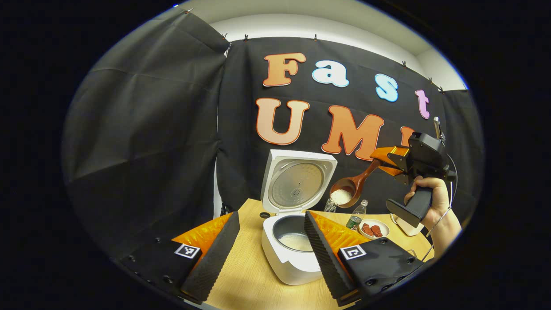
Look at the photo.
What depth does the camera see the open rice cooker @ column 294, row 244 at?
I'd estimate 426 mm.
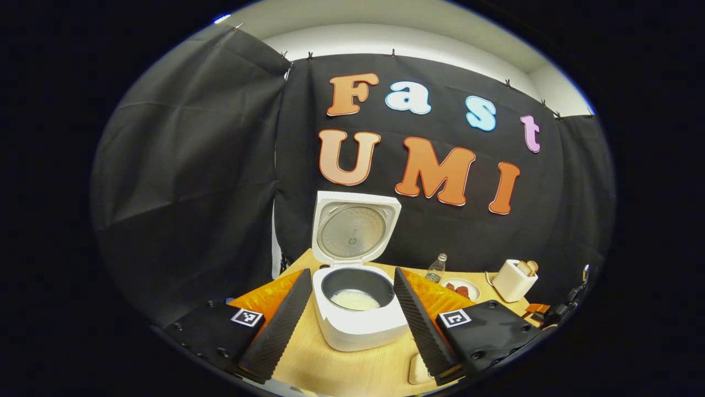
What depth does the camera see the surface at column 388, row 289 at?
I'd estimate 449 mm.
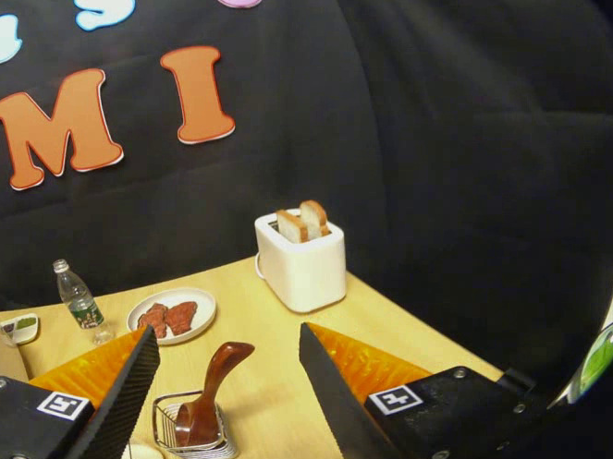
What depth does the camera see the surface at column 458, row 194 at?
I'd estimate 754 mm.
